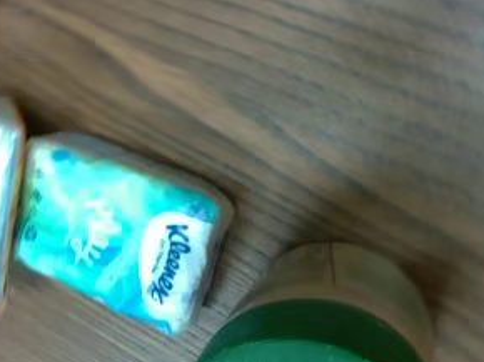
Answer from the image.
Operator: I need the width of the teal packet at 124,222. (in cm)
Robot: around 7.1 cm
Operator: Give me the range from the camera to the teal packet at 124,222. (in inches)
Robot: around 7.3 in
